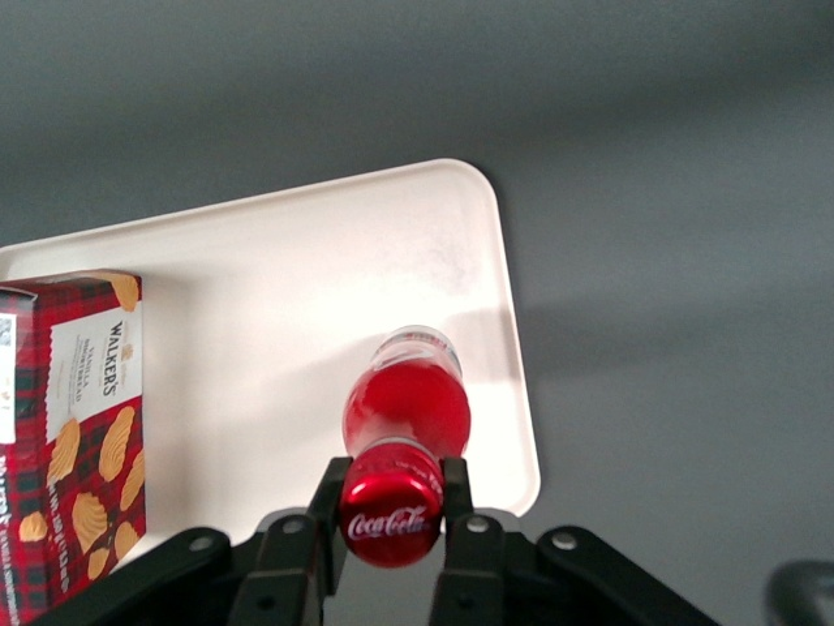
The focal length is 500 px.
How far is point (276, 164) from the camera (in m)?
0.343
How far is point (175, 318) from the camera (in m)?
0.363
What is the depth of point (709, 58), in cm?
32.1
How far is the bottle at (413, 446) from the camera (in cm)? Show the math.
True span ≈ 4.1 cm
Edge pixels: (346, 444), (465, 448)
Span in the image = sqrt((465 - 346)^2 + (448 - 444)^2) = 119 px
Distance = focal length * true span / span in the image = 500 * 4.1 / 119 = 17.2 cm
